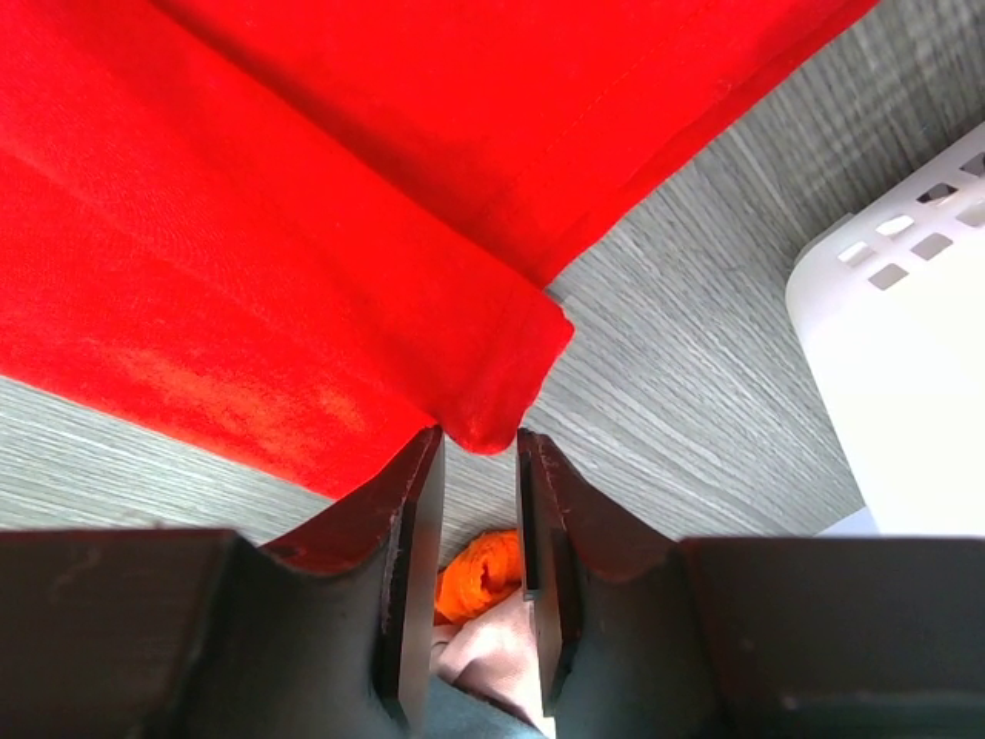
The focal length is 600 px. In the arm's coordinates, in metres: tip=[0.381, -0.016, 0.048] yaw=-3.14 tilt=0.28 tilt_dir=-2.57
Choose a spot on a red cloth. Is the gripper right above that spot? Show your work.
Red cloth: at (293, 216)
Where the gripper would land: (465, 381)
Offset right in the picture ≈ -0.036 m
Offset up in the picture ≈ 0.049 m
Picture right, in the arm's axes = (cos(yaw), sin(yaw)) = (cos(-3.14), sin(-3.14)) = (-1.000, -0.002)
Picture up, in the arm's axes = (-sin(yaw), cos(yaw)) = (0.002, -1.000)
Move = offset right · picture right + offset up · picture up = -0.036 · (-1.000, -0.002) + 0.049 · (0.002, -1.000) = (0.036, -0.049) m
Target = tip + move = (0.381, -0.016) + (0.036, -0.049) = (0.417, -0.065) m
Distance to move = √(0.036² + (-0.049)²) = 0.061 m
Lined up (within 0.02 m)? 0.061 ≥ 0.02, so no
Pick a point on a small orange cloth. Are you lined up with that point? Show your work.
Small orange cloth: at (484, 576)
Where the gripper would land: (465, 381)
Offset right in the picture ≈ 0.004 m
Offset up in the picture ≈ -0.094 m
Picture right, in the arm's axes = (cos(yaw), sin(yaw)) = (cos(-3.14), sin(-3.14)) = (-1.000, -0.002)
Picture up, in the arm's axes = (-sin(yaw), cos(yaw)) = (0.002, -1.000)
Move = offset right · picture right + offset up · picture up = 0.004 · (-1.000, -0.002) + (-0.094) · (0.002, -1.000) = (-0.004, 0.094) m
Target = tip + move = (0.381, -0.016) + (-0.004, 0.094) = (0.377, 0.078) m
Distance to move = √((-0.004)² + 0.094²) = 0.094 m
Lined up (within 0.02 m)? 0.094 ≥ 0.02, so no
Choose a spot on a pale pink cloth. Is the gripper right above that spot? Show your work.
Pale pink cloth: at (487, 655)
Where the gripper would land: (465, 381)
Offset right in the picture ≈ 0.000 m
Offset up in the picture ≈ -0.109 m
Picture right, in the arm's axes = (cos(yaw), sin(yaw)) = (cos(-3.14), sin(-3.14)) = (-1.000, -0.002)
Picture up, in the arm's axes = (-sin(yaw), cos(yaw)) = (0.002, -1.000)
Move = offset right · picture right + offset up · picture up = 0.000 · (-1.000, -0.002) + (-0.109) · (0.002, -1.000) = (0.000, 0.109) m
Target = tip + move = (0.381, -0.016) + (0.000, 0.109) = (0.381, 0.093) m
Distance to move = √(0.000² + 0.109²) = 0.109 m
Lined up (within 0.02 m)? 0.109 ≥ 0.02, so no
